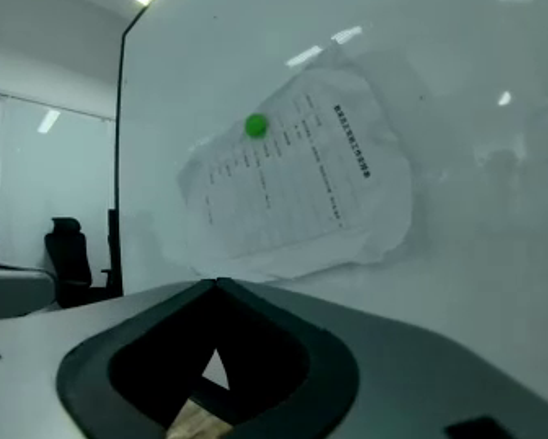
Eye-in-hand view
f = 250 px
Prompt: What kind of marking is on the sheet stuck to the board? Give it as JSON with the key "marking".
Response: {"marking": "lines of dark printed text"}

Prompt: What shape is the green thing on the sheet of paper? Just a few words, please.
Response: Round, like a disc

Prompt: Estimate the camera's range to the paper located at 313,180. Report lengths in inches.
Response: It's about 10.5 inches away.

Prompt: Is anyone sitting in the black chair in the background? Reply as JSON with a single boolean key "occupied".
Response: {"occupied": false}

